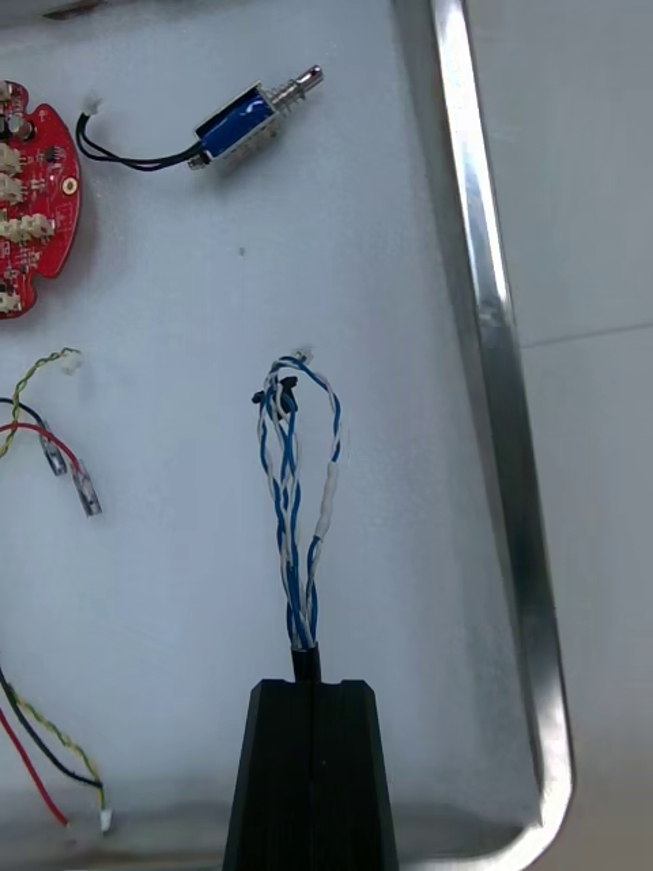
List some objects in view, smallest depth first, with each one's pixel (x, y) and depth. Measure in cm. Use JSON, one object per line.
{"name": "blue solenoid", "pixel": [255, 117], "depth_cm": 19.1}
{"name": "red circuit board", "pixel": [40, 168], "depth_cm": 20.0}

